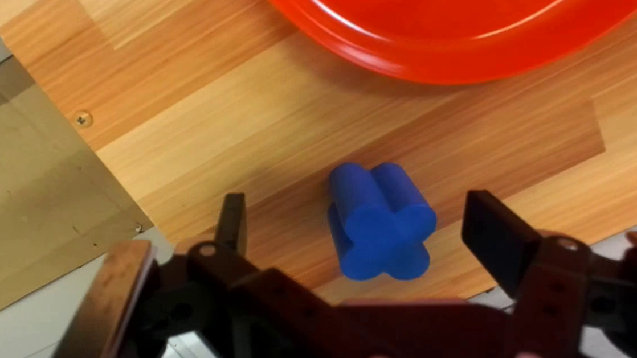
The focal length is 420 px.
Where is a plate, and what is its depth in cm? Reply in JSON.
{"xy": [439, 20], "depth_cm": 15.6}
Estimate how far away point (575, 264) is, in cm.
10.7
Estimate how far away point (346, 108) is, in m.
0.17
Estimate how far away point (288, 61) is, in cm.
16.7
